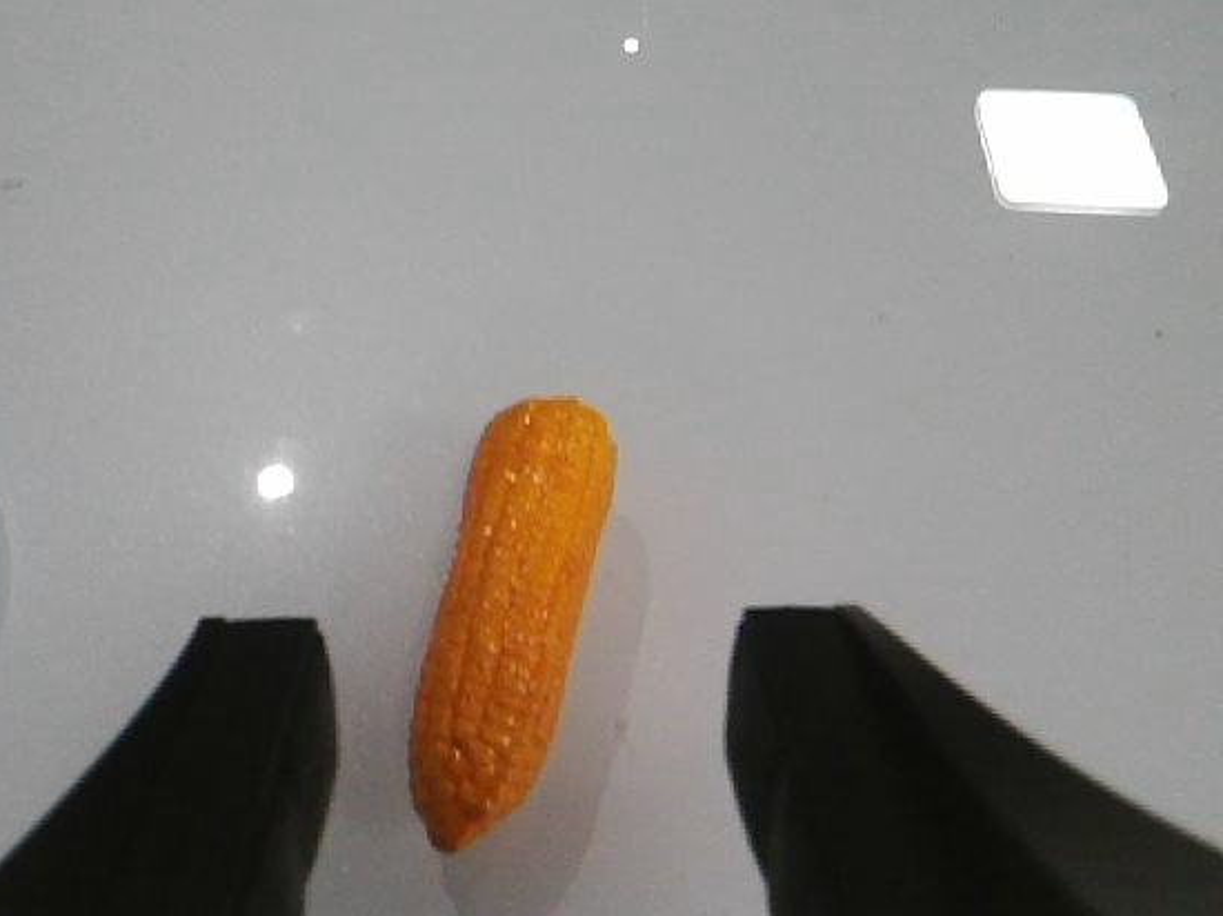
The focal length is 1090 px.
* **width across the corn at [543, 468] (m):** 0.038
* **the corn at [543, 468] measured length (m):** 0.131
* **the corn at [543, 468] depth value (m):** 0.319
